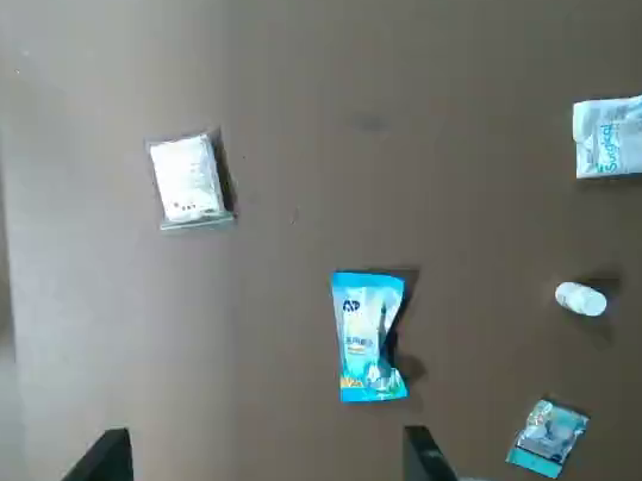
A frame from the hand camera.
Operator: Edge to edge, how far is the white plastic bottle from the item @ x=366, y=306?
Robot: 19 centimeters
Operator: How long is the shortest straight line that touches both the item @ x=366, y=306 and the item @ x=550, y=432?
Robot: 17 centimeters
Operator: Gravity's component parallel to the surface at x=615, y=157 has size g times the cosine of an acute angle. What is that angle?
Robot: 83 deg
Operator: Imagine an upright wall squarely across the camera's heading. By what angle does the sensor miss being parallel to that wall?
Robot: 84 deg
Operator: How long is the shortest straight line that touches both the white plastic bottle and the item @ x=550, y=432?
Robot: 13 centimeters
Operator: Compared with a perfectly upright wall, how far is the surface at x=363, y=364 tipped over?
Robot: 65 deg
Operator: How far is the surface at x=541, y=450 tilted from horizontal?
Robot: 6 deg
